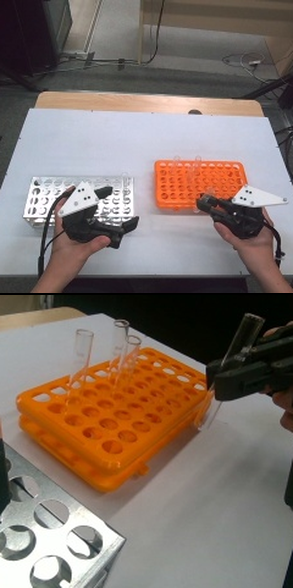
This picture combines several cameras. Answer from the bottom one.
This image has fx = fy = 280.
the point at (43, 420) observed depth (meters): 0.244
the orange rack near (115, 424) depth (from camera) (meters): 0.266
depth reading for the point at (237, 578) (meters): 0.237
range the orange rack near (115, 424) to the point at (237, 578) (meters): 0.167
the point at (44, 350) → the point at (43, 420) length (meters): 0.241
